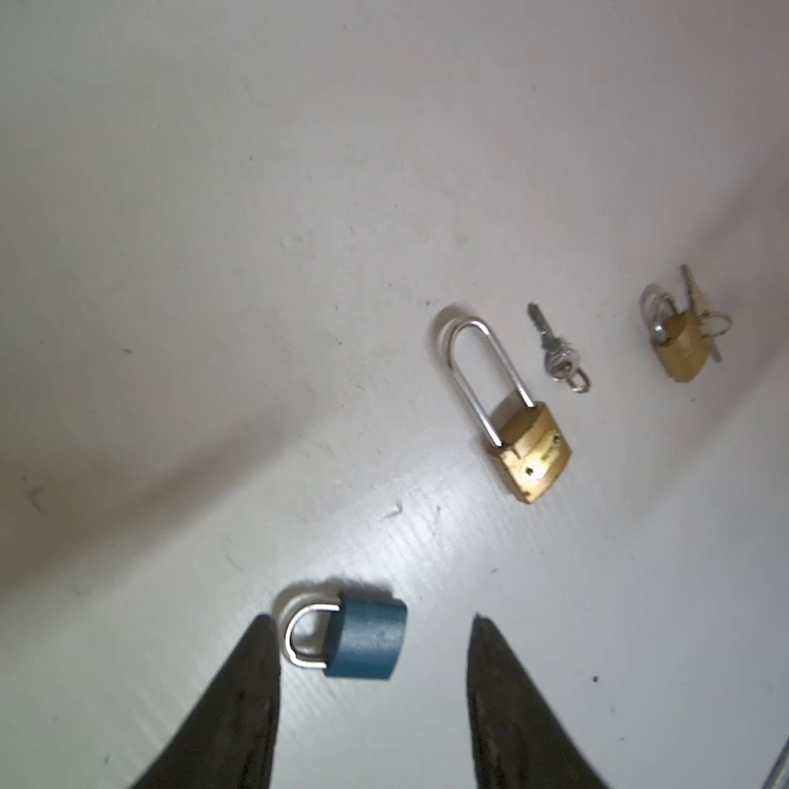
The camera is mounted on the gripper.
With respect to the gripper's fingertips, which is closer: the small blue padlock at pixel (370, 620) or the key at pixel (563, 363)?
small blue padlock

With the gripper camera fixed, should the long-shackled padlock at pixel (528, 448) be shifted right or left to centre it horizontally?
left

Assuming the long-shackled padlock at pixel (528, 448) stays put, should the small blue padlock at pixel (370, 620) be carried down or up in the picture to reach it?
up

